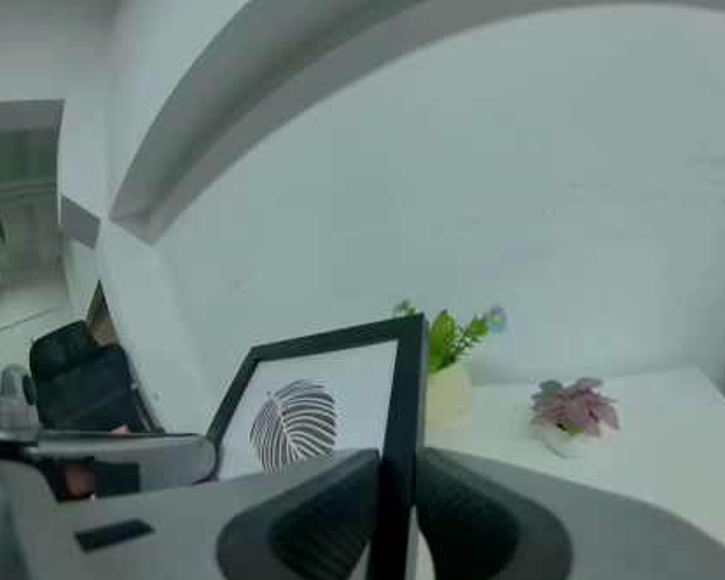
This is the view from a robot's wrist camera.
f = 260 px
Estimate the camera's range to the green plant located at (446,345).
Estimated at 35.2 cm.
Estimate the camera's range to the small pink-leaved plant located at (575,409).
Estimated at 18.5 cm.
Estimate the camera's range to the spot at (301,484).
Estimated at 6.7 cm.
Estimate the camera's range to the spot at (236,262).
Estimated at 67.9 cm.
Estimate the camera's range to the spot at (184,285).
Estimated at 87.7 cm.
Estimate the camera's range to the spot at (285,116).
Estimated at 50.7 cm.
